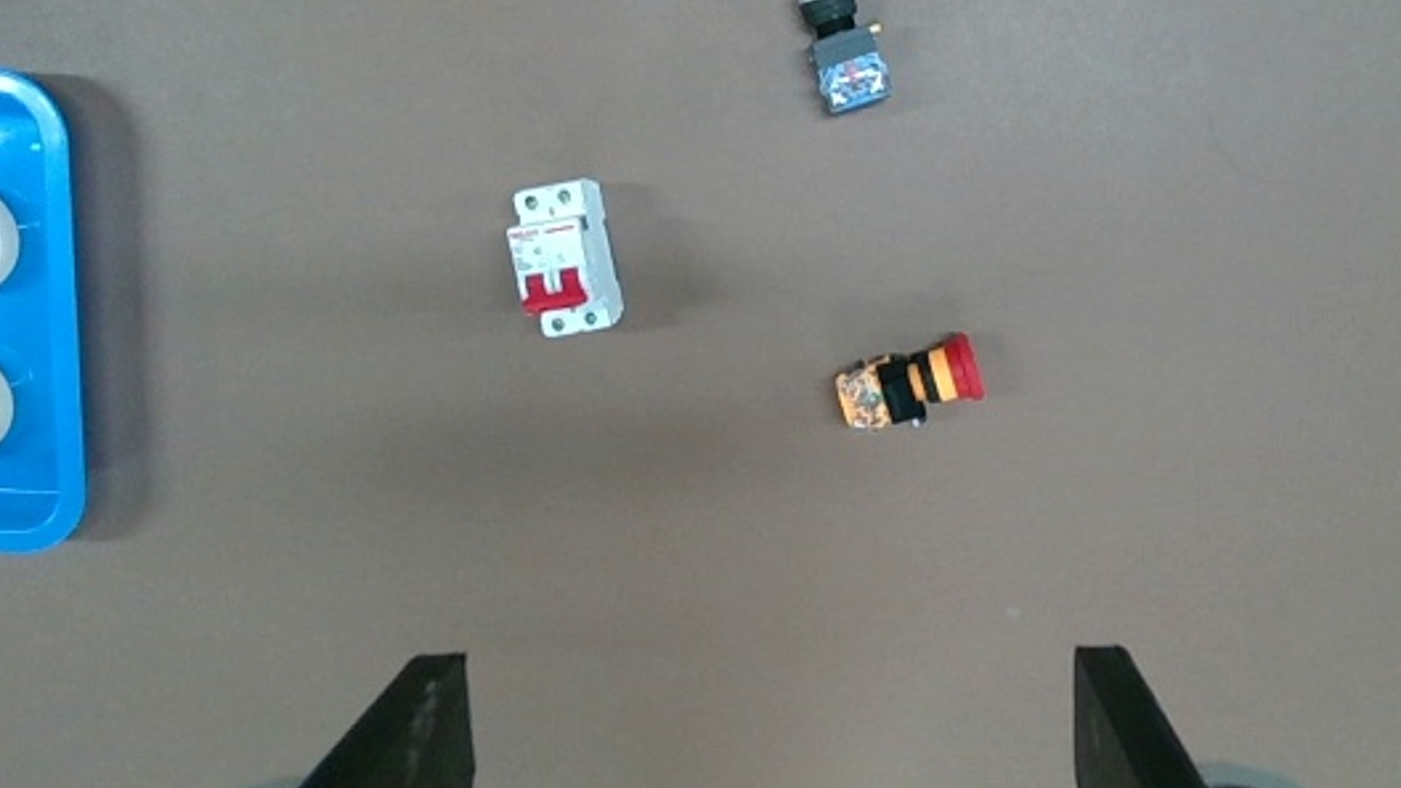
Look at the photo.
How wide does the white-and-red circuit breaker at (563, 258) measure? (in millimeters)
53 mm.

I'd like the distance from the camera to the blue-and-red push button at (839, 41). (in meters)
0.527 m.

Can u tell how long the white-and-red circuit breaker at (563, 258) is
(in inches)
3.0 in.

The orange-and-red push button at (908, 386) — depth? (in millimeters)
556 mm.

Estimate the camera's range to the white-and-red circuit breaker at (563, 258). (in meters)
0.505 m.

